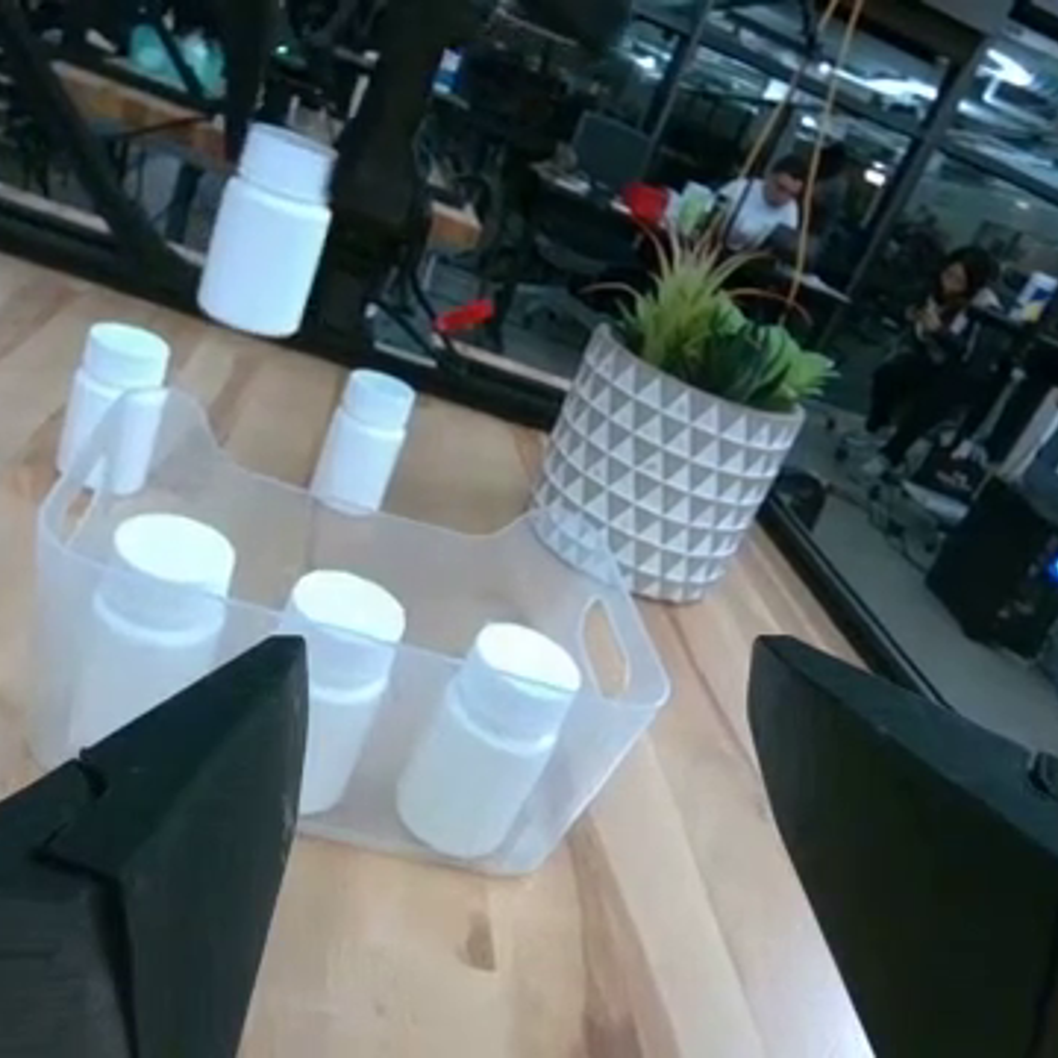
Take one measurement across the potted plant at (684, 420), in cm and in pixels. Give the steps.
Physical size ≈ 12.3 cm
Opposite edges: (582, 365), (777, 470)
Size in the image = √((777 - 582)² + (470 - 365)²) = 221 px
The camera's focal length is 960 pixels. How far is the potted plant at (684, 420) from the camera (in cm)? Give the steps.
Depth = focal length · physical size / size in the image = 960 · 12.3 / 221 = 53.4 cm
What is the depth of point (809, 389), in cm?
54.0
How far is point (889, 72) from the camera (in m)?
4.142
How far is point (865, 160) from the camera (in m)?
4.250
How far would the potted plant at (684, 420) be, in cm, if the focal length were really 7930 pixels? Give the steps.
Depth = focal length · physical size / size in the image = 7930 · 12.3 / 221 = 441.4 cm
